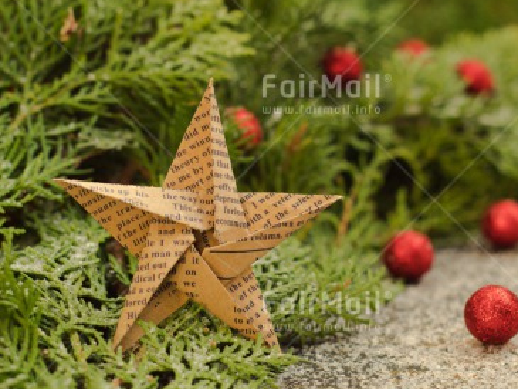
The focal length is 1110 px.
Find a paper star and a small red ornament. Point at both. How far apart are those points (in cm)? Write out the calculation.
Paper star: at (197, 233), depth ≈ 36.8 cm
Small red ornament: at (493, 314), depth ≈ 38.6 cm
Difference across the image ≈ 10.5 cm
Depth difference = 38.6 − 36.8 = 1.8 cm
Total distance = √(difference across the image² + depth difference²) = √(10.5² + 1.8²) = 10.7 cm
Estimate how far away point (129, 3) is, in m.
0.45
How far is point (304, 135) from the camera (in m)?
0.46
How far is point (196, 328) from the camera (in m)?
0.38
